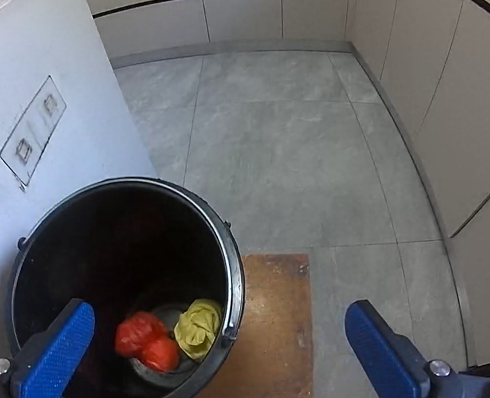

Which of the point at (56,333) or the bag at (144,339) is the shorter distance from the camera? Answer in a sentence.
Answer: The nearer to the camera, of the point at (56,333) and the bag at (144,339), is the point at (56,333).
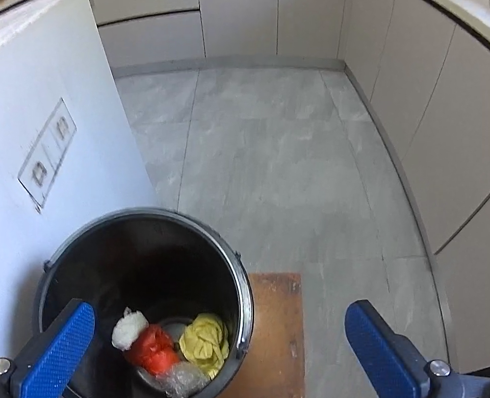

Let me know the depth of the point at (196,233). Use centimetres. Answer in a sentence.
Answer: The point at (196,233) sits 31.6 centimeters from the camera.
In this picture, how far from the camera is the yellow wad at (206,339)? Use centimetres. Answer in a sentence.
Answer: The yellow wad at (206,339) is at a depth of 41.1 centimeters.
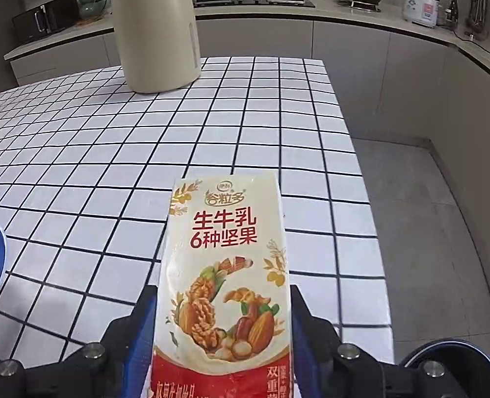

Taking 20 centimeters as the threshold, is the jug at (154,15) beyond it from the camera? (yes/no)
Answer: yes
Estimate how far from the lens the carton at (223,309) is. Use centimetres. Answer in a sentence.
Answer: In camera coordinates, the carton at (223,309) has a depth of 9.9 centimeters.
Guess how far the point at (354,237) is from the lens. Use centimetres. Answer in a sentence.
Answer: Measured from the camera, the point at (354,237) is 22.7 centimeters away.
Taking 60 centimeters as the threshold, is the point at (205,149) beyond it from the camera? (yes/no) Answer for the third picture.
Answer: no
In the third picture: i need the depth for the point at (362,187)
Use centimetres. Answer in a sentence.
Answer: The z-distance from the camera to the point at (362,187) is 26.9 centimeters.
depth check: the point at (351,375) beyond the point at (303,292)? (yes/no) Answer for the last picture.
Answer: no
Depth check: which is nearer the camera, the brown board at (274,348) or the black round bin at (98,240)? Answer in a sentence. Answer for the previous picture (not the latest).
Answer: The brown board at (274,348) and the black round bin at (98,240) differ in depth, and the closer of them is the black round bin.
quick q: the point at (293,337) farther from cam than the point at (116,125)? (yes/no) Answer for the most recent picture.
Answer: no
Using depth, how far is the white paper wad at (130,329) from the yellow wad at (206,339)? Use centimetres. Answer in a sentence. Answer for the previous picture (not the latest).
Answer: The straight-line distance between the white paper wad at (130,329) and the yellow wad at (206,339) is 11.4 centimeters.
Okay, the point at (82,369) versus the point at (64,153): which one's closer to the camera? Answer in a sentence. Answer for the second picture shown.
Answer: Looking at the point at (82,369) and the point at (64,153), the camera sits closer to the point at (82,369).
